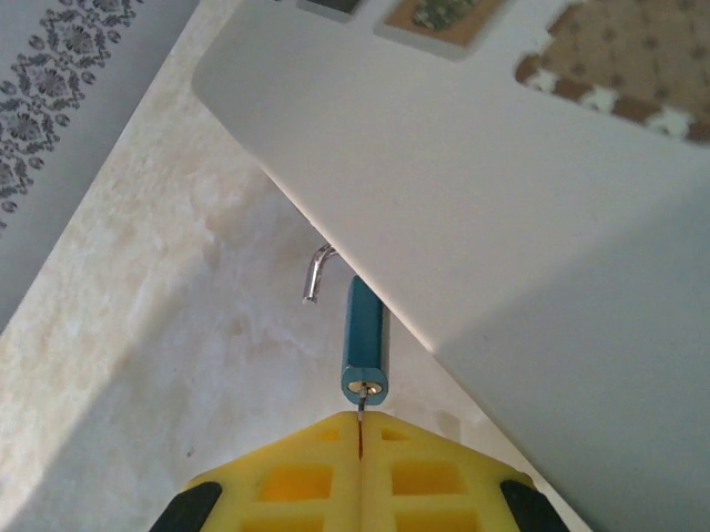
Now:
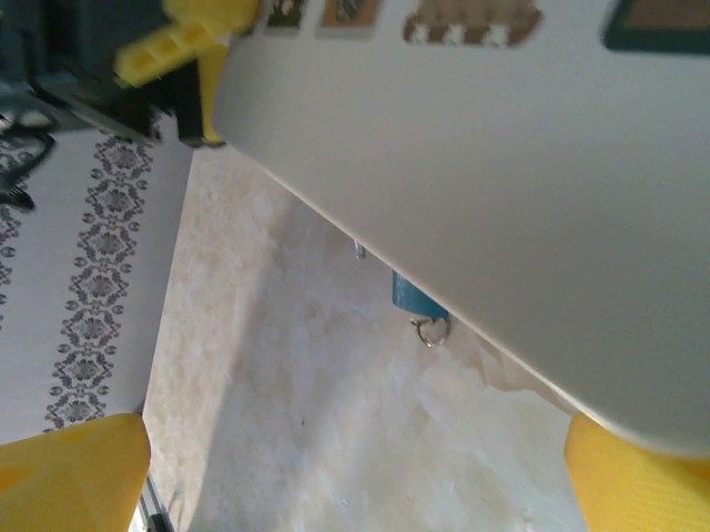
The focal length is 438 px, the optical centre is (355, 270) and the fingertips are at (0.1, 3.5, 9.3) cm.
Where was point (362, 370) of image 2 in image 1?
[283, 412]
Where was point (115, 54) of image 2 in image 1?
out of view
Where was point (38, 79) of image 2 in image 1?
out of view
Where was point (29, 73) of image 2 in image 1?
out of view
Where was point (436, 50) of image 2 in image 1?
[564, 107]
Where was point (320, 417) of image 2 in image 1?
[214, 452]
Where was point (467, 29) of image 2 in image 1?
[621, 97]
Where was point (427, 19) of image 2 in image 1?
[558, 67]
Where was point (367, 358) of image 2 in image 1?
[294, 400]
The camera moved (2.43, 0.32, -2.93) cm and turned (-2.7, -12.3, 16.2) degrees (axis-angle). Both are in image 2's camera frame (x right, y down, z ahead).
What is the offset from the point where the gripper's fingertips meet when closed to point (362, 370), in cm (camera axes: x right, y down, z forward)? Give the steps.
Match in image 1: (283, 412)
Lens distortion: small
Corrected for the turn = (283, 412) rotated by (2.7, 12.3, -16.2) degrees = (416, 390)
Parallax in x = 416 - 362 = 54 px
Pixels from centre = 416 - 355 = 61 px
Depth = (focal length * move right - pixels from centre * move ahead) / parallax = (438 * 2.43 - 61 * (-2.93)) / 54 = (1064.34 - (-178.73)) / 54 = 1243.07 / 54 = 23.0 cm
Right of the camera = (x - centre x) * depth / focal length = (362 - 355) * 23.0 / 438 = 0.4 cm
Down from the camera = (y - centre y) * depth / focal length = (370 - 270) * 23.0 / 438 = 5.3 cm
From the fingertips = (right, down, depth) - fingertips = (0.4, 5.3, 23.0) - (0.1, 3.5, 9.3) = (0.3, 1.8, 13.7) cm
Would the fingertips close on that exact spot? no
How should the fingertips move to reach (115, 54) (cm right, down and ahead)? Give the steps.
Match in image 1: out of view, so can't triangulate
Depth by eye ~ 16.1 cm
Right of the camera ~ -8.9 cm
Down from the camera ~ -8.1 cm
From the fingertips = (right, down, depth) - fingertips = (-8.9, -8.1, 16.1) - (0.1, 3.5, 9.3) = (-9.0, -11.6, 6.8) cm
Would the fingertips close on that exact spot? no
